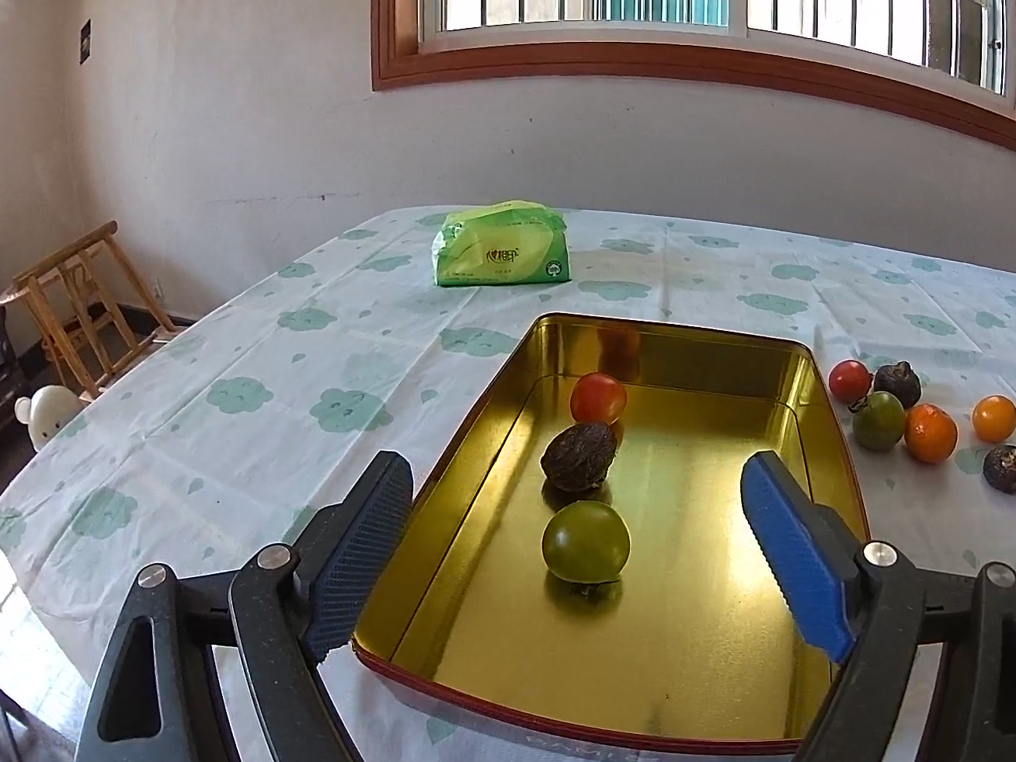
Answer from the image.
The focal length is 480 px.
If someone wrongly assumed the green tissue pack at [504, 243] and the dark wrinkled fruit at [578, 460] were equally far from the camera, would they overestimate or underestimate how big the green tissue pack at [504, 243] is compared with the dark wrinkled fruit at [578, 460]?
underestimate
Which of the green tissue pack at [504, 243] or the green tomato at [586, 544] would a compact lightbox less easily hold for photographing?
the green tissue pack
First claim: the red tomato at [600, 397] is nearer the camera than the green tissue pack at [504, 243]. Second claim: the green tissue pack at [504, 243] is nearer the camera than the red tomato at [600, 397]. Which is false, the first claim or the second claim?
the second claim
